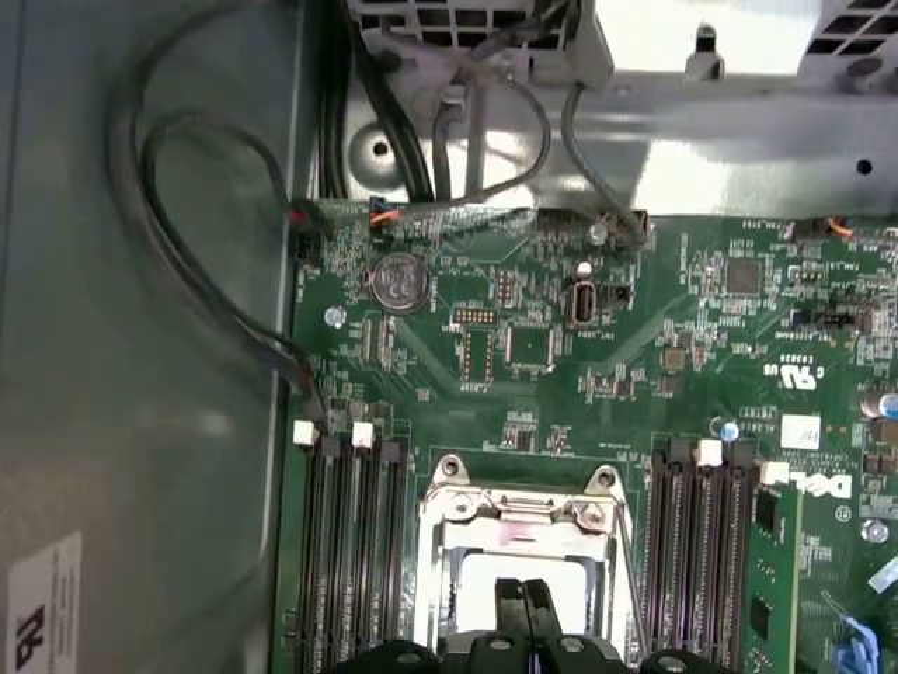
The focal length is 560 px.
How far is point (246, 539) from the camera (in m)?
0.186
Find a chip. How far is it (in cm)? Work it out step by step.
Location: (744, 273)
Endpoints: (742, 259), (742, 294)
Size in pixels = 294 - 259 = 35 px
True size ~ 1.2 cm
Distance from the camera = focal length * true size / size in pixels = 560 * 1.2 / 35 = 19.2 cm
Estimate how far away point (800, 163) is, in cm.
20.8
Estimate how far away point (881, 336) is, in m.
0.192
